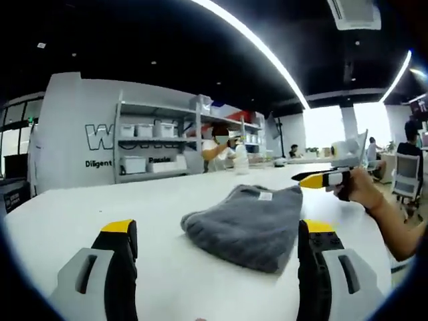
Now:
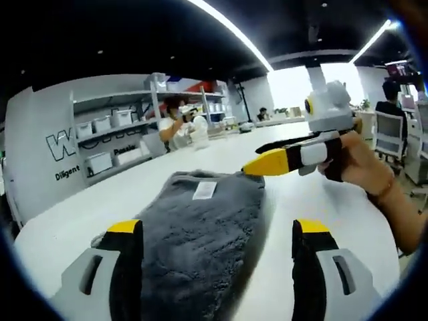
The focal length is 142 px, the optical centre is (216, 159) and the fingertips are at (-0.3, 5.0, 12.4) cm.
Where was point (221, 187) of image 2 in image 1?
[276, 196]
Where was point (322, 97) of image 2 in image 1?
[343, 145]
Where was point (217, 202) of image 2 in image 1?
[273, 205]
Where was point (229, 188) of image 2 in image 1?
[281, 197]
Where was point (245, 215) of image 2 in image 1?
[291, 216]
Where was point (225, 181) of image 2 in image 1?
[278, 193]
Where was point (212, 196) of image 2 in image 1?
[271, 201]
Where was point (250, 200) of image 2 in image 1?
[296, 206]
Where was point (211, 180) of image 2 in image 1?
[268, 192]
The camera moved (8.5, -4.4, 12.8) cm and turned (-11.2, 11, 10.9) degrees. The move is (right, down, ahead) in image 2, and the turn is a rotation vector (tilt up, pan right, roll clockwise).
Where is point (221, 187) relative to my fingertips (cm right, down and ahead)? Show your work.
Match in image 1: (276, 196)
Lens distortion: too large to triangulate
Depth ≈ 21.0 cm
Right of the camera = (x − centre x) × depth / focal length = (221 − 216) × 21.0 / 142 = 0.7 cm
Down from the camera = (y − centre y) × depth / focal length = (187 − 159) × 21.0 / 142 = 4.1 cm
Offset = (right, down, depth) − fingertips = (0.7, 4.1, 21.0) − (-0.3, 5.0, 12.4) = (1.0, -0.9, 8.6) cm
If I closed now, would that point be between the fingertips? no
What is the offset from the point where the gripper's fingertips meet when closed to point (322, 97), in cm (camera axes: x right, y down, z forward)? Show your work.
Match in image 1: (343, 145)
Lens distortion: too large to triangulate
Depth ≈ 14.0 cm
Right of the camera ≈ 14.6 cm
Down from the camera ≈ -8.6 cm
Offset = (right, down, depth) − fingertips = (14.6, -8.6, 14.0) − (-0.3, 5.0, 12.4) = (14.9, -13.6, 1.6) cm
If I closed now, would that point be between the fingertips? no
